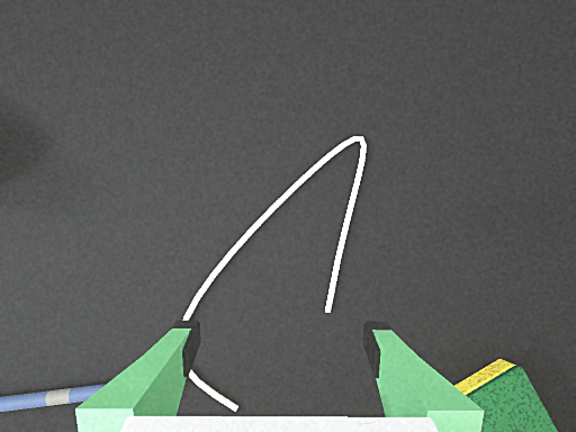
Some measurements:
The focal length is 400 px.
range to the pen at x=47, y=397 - 10.2 inches
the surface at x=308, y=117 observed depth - 11.9 inches
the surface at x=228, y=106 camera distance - 11.7 inches
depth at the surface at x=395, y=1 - 12.4 inches
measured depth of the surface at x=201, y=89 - 11.7 inches
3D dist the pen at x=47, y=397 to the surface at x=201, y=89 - 9.1 inches
